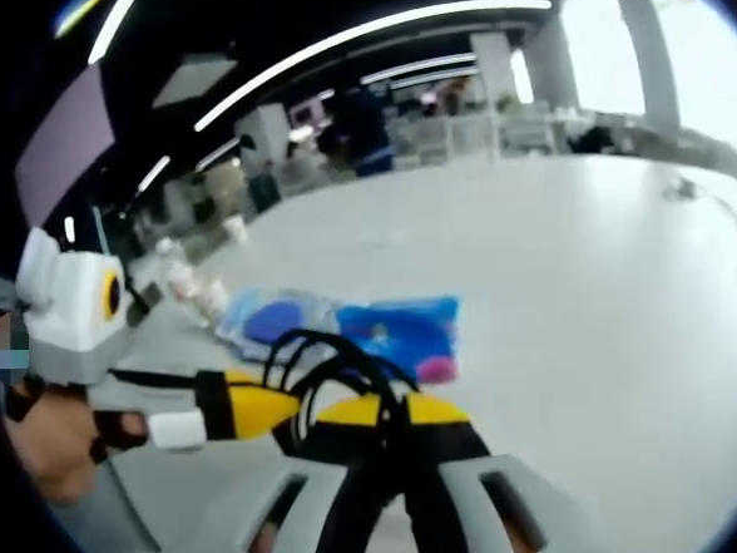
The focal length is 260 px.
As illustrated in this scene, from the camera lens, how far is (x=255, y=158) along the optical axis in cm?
314.2

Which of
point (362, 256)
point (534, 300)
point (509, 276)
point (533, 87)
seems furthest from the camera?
point (533, 87)

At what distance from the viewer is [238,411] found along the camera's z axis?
117 millimetres

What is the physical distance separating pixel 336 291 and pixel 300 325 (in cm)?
8.5

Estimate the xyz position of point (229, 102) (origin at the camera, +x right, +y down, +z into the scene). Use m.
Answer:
(-2.510, -3.045, 3.478)

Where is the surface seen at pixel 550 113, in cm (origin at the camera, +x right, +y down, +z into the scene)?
(206.3, -191.0, 209.9)

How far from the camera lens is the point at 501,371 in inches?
7.94

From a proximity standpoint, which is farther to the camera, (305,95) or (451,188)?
(305,95)

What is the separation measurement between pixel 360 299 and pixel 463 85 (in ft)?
18.18

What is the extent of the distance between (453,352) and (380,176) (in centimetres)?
91.4

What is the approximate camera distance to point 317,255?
0.53 m

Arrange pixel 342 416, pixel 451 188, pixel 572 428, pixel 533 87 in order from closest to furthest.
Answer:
pixel 342 416 < pixel 572 428 < pixel 451 188 < pixel 533 87

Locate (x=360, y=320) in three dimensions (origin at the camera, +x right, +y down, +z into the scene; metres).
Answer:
(-0.009, 0.046, 0.275)

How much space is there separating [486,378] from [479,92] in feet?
18.56

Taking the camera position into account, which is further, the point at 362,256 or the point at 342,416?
the point at 362,256

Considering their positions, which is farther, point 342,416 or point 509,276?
point 509,276

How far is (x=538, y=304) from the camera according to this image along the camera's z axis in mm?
247

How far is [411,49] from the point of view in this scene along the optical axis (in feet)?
12.28

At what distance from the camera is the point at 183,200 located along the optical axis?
161.29 inches

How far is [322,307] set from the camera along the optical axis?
347 mm

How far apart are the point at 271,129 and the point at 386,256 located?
16.684 feet

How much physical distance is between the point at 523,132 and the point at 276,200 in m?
3.22

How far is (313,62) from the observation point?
147.49 inches
